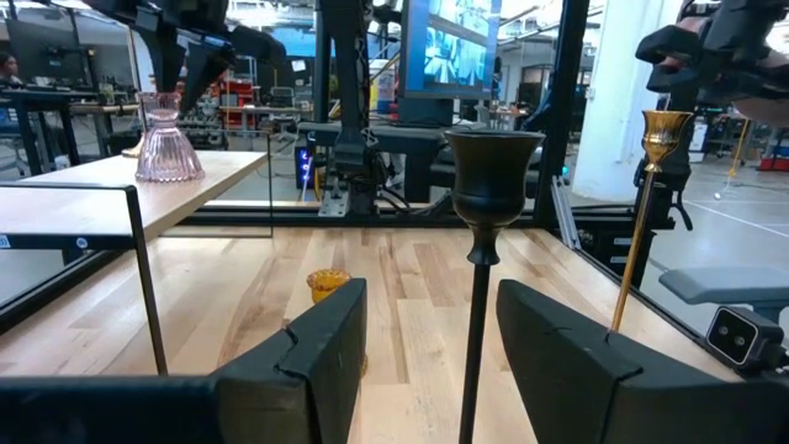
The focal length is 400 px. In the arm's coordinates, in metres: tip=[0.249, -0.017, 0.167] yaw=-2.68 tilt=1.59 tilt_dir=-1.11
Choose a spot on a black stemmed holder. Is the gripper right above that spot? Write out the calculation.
Black stemmed holder: at (492, 185)
Spot straight below the gripper: below the picture
Gap right in the picture ≈ 0.020 m
Gap up in the picture ≈ 0.031 m
Picture right, in the arm's axes = (cos(yaw), sin(yaw)) = (cos(-2.68), sin(-2.68)) = (-0.895, -0.445)
Picture up, in the arm's axes = (-sin(yaw), cos(yaw)) = (0.445, -0.895)
Move = gap right × picture right + gap up × picture up = 0.020 × (-0.895, -0.445) + 0.031 × (0.445, -0.895) = (-0.004, -0.037) m
Goal = tip + move = (0.249, -0.017) + (-0.004, -0.037) = (0.245, -0.054) m
Distance to move = √((-0.004)² + (-0.037)²) = 0.037 m
Lined up (within 0.02 m)? 0.037 ≥ 0.02, so no
